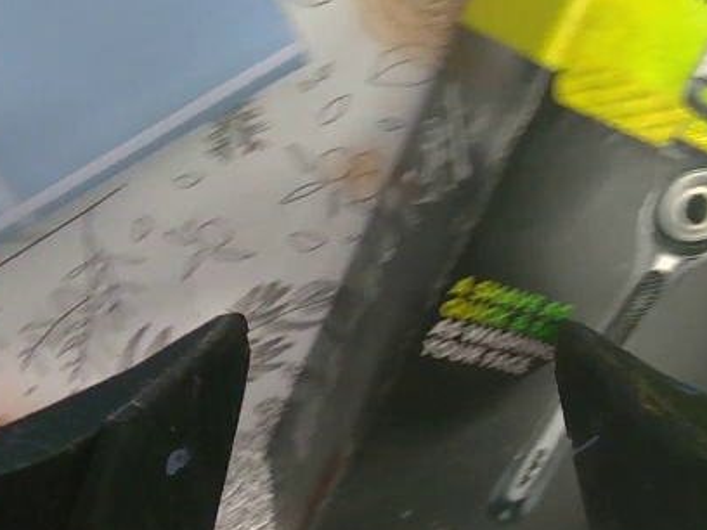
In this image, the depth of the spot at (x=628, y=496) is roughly 4.0 inches.
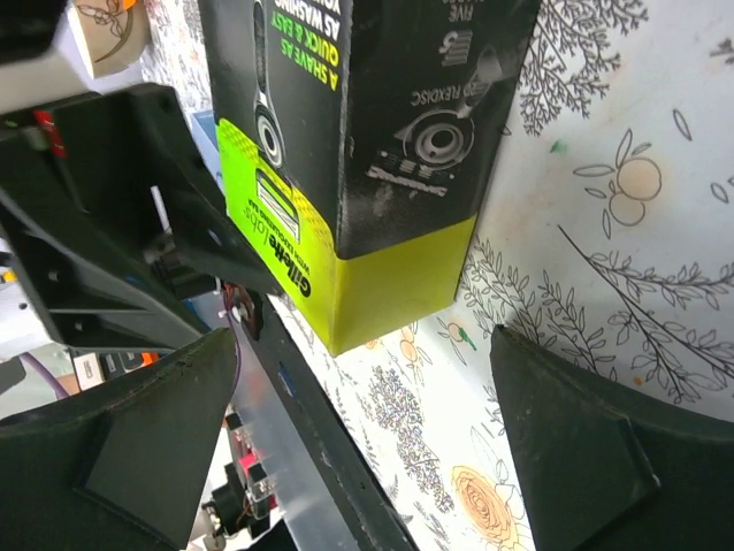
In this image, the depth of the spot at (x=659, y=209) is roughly 3.9 inches.
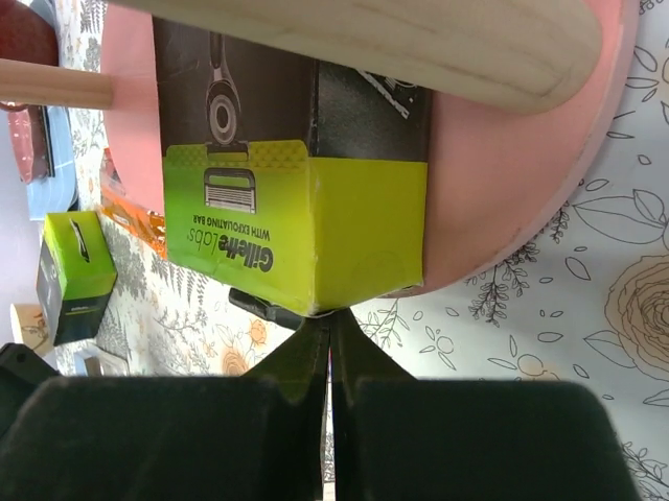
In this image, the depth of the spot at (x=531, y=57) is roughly 3.6 inches.
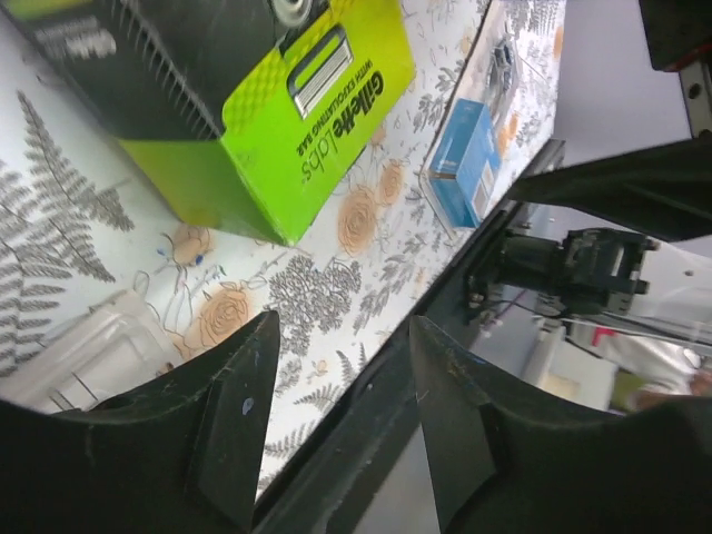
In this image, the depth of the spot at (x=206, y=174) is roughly 4.9 inches.
